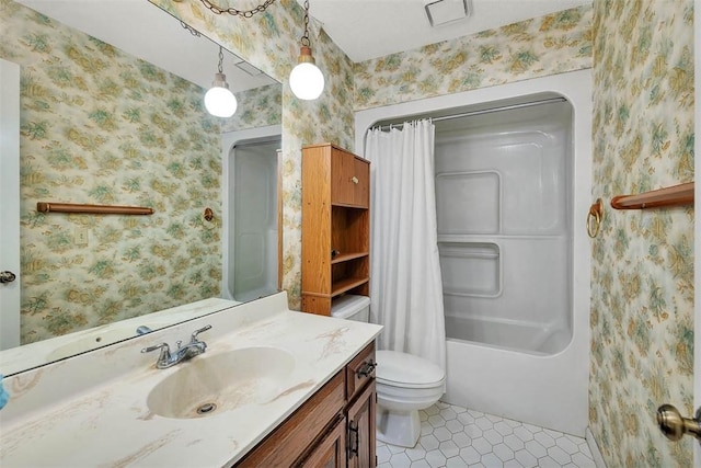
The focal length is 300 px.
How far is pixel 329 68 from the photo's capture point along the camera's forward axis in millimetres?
1932

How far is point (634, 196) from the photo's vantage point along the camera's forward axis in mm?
897

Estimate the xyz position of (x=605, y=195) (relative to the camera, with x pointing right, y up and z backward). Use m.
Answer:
(1.19, 0.18, -1.39)

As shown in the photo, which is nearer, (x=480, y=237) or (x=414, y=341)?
(x=414, y=341)

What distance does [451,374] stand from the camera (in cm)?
195

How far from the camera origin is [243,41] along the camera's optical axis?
132 centimetres

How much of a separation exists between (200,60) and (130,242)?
726mm

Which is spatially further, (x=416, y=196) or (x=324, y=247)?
(x=416, y=196)

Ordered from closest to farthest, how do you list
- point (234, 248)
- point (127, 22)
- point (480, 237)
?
point (127, 22) → point (234, 248) → point (480, 237)

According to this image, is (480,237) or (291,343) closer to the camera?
(291,343)

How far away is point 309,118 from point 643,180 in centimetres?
150

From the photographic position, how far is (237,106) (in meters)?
1.28

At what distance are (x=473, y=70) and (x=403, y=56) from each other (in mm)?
498

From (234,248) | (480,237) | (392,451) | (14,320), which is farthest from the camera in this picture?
(480,237)

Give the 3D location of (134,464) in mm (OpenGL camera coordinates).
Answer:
(-377, -401, -521)

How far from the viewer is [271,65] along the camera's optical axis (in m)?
1.48

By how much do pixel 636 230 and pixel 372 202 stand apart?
144 cm

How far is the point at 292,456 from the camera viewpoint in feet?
2.39

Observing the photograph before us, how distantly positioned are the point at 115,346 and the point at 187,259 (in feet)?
1.15

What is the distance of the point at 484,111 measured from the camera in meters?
1.95

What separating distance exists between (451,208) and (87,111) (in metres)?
2.47

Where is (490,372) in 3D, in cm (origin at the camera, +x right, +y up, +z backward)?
(87, -85, -185)

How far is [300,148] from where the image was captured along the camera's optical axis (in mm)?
1666
